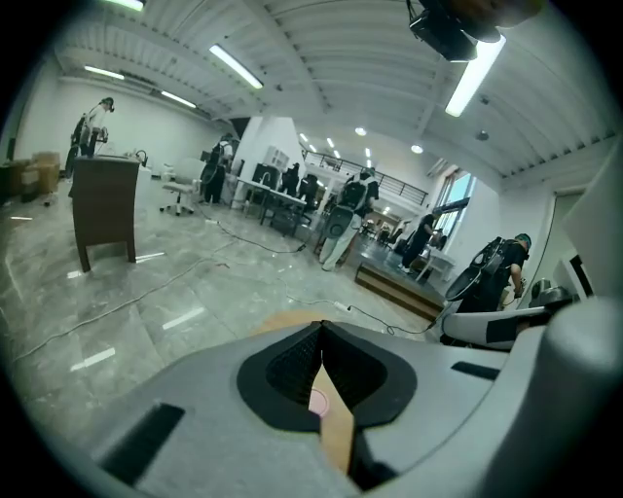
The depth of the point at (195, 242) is 1.33m.
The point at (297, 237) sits 3.01m from the camera.
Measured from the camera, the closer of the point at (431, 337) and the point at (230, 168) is the point at (431, 337).
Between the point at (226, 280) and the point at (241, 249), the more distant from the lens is the point at (241, 249).
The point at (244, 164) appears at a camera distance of 3.15m.
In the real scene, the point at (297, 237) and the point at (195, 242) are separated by 1.92m, point to point.
